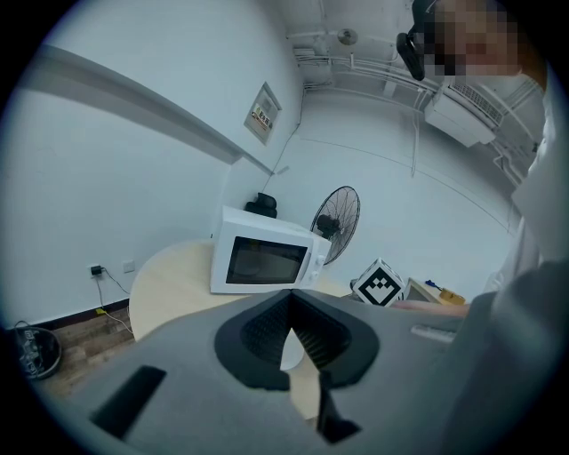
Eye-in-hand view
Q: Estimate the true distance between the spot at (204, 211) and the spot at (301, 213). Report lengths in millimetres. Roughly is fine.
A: 1171 mm
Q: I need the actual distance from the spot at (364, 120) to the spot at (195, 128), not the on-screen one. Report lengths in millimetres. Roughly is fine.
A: 2077 mm
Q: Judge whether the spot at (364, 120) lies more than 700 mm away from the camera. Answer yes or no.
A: yes
